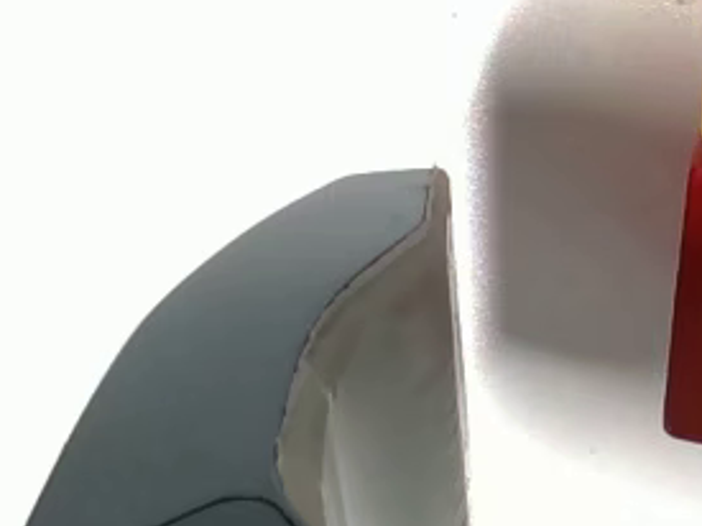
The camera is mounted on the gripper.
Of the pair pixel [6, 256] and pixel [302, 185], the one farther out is pixel [6, 256].
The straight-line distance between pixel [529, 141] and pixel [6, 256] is thirteen centimetres.
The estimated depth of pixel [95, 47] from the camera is nineteen centimetres.
